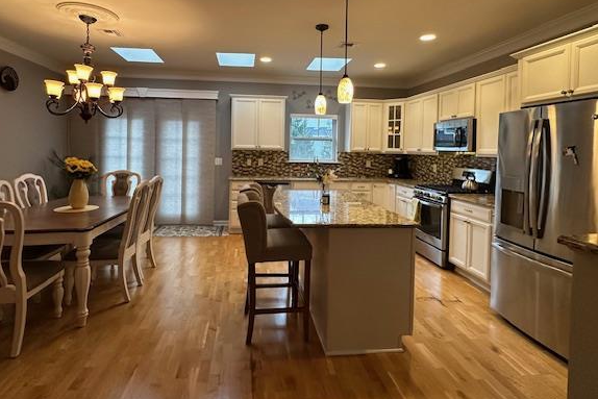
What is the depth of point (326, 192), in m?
2.96
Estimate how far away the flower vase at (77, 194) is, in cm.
304.3
